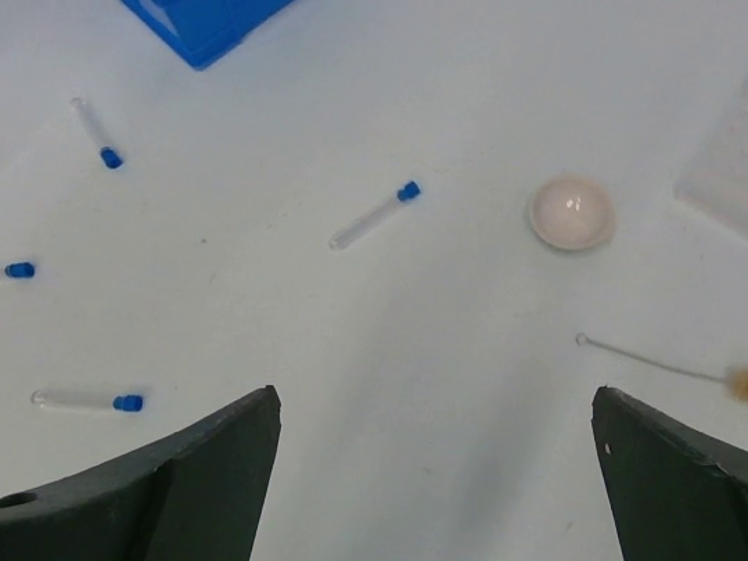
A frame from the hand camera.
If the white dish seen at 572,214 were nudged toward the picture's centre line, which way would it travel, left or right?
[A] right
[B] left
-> B
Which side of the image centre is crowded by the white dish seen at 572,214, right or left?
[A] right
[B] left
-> A
